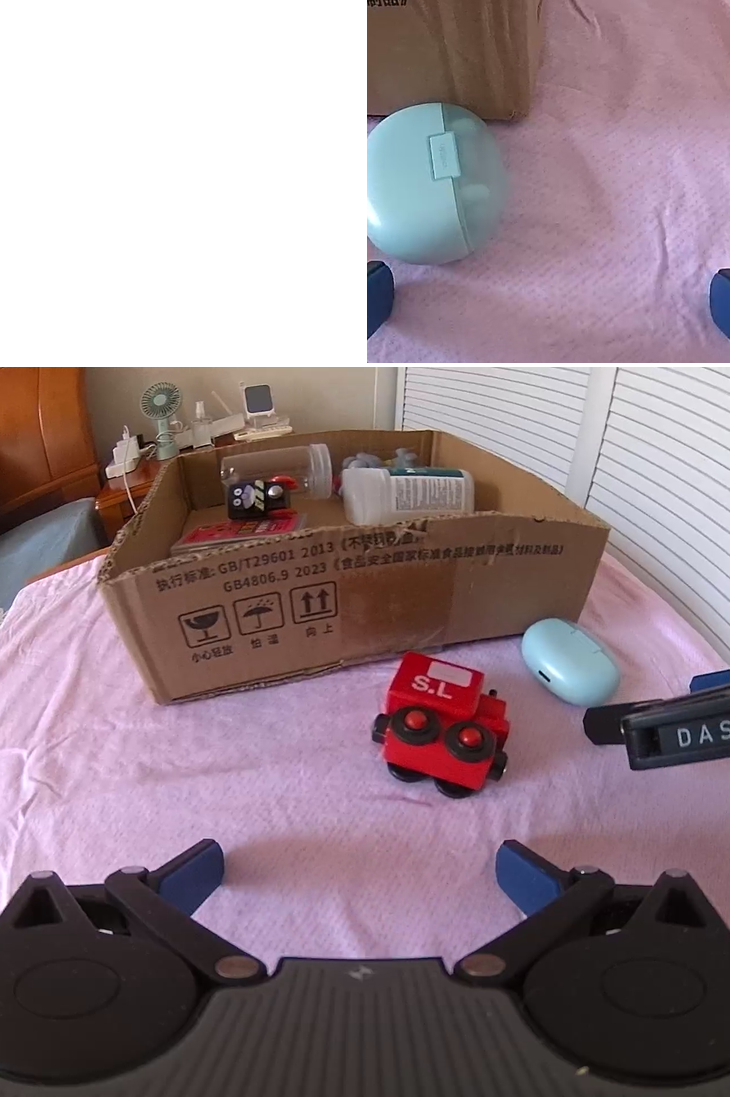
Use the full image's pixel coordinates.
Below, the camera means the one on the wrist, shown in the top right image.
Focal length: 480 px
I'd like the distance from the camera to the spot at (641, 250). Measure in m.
It's roughly 0.160 m from the lens.
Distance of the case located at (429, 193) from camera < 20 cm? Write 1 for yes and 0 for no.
1
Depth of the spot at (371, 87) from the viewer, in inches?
Approximately 6.7 in.
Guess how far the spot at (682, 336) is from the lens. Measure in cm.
The spot at (682, 336) sits about 14.3 cm away.
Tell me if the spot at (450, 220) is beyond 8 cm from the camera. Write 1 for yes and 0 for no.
1
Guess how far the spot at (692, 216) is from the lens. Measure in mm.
Maybe 166 mm.
